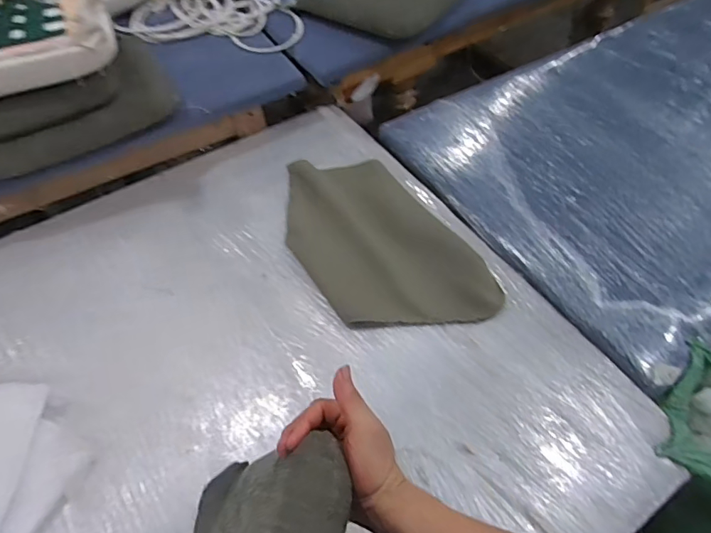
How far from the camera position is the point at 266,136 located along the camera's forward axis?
1.295 m

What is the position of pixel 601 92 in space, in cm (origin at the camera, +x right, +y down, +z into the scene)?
(79.2, -56.3, 146.9)

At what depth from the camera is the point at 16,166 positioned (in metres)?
1.087

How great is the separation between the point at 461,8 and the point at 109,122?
3.321 feet

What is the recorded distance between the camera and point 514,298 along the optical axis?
943 mm

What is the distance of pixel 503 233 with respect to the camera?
103.5 cm

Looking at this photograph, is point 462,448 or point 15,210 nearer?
point 462,448

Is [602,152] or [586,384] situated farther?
[602,152]

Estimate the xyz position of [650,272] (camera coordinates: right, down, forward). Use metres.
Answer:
(0.601, 0.012, 0.933)

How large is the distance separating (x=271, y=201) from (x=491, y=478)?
2.450 ft

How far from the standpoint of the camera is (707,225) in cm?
98.4

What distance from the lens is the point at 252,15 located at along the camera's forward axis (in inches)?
55.52

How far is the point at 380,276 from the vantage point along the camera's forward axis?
0.973 meters

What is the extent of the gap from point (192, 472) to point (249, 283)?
1.202ft

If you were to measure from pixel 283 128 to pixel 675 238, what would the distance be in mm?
998

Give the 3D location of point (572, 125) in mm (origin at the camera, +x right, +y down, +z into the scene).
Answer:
(602, -391, 1270)

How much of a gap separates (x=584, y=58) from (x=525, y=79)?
0.335 metres

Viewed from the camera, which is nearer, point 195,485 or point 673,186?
point 195,485

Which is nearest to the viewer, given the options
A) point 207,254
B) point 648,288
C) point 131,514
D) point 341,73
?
point 131,514

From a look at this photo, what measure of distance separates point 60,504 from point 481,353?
28.58 inches

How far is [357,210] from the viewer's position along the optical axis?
107.7cm

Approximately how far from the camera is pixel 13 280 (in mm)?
1040

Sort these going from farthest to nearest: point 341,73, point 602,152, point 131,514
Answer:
point 341,73 → point 602,152 → point 131,514
